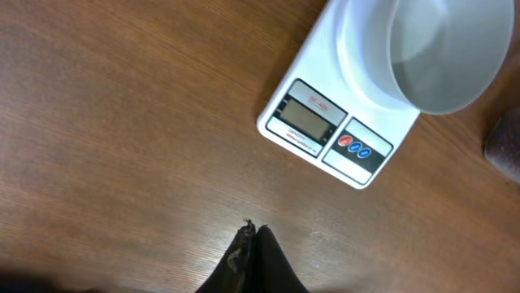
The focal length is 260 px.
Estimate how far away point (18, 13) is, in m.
0.191
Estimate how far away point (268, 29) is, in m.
0.243
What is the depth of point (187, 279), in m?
0.284
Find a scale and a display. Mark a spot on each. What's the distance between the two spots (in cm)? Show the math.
Scale: pixel (342, 125), depth ≈ 26.7 cm
Display: pixel (296, 114), depth ≈ 25.2 cm
Difference across the image ≈ 4.9 cm
Depth difference = 26.7 − 25.2 = 1.5 cm
Distance = √(difference across the image² + depth difference²) = √(4.9² + 1.5²) = 5.1 cm
